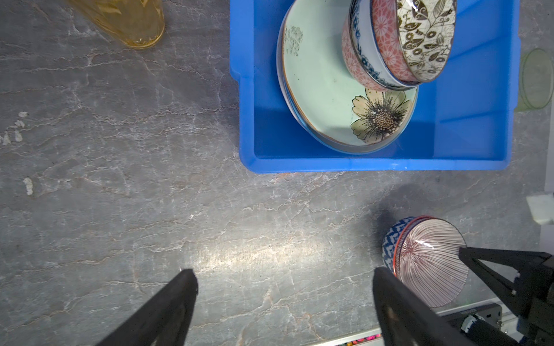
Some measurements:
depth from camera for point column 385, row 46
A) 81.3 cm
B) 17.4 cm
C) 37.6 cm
B)
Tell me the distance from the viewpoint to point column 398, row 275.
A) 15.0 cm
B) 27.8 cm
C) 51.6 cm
B)
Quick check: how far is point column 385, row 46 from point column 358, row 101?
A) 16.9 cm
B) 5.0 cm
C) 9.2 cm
C)
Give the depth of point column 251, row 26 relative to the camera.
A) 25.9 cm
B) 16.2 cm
B)
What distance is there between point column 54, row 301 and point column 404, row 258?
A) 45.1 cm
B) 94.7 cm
A)
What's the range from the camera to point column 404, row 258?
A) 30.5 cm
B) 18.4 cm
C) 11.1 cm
A)
